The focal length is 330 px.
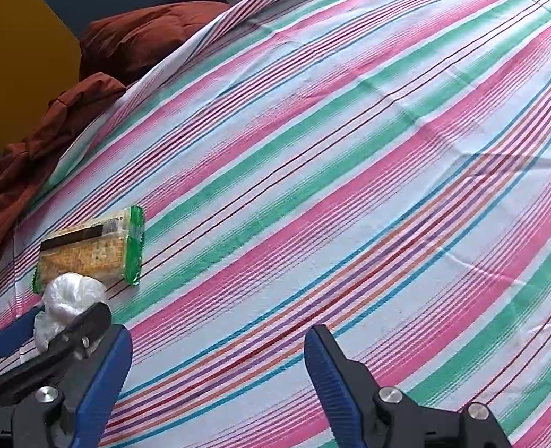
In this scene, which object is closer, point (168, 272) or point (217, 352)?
point (217, 352)

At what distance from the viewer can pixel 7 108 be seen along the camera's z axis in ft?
1.97

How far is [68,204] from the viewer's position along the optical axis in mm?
267

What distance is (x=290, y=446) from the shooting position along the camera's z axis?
0.450ft

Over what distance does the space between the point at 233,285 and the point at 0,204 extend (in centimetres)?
28.6

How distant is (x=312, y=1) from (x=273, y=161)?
0.23 metres

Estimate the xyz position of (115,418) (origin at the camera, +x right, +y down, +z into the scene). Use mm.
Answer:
(-98, 125, 163)

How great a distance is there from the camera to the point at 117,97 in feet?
0.98

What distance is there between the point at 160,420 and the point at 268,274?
0.11m

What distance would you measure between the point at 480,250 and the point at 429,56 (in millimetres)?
174

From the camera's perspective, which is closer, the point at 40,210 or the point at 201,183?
the point at 201,183

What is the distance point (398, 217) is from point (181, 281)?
0.14 m

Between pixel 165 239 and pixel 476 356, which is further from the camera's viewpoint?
pixel 165 239

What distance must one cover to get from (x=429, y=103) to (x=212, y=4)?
464 millimetres

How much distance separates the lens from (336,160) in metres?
0.21

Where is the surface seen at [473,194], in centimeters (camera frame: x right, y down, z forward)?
(12.3, -1.9, 17.4)

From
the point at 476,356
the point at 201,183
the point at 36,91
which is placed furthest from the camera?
the point at 36,91

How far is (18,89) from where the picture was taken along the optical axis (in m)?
0.59

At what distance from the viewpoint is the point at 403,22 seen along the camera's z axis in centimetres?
26.0

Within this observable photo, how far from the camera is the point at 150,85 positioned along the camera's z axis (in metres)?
0.30

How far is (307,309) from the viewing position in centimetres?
17.2

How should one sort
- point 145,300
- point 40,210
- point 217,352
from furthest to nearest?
point 40,210 > point 145,300 > point 217,352

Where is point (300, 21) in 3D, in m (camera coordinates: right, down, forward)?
(0.035, -0.212, 0.296)
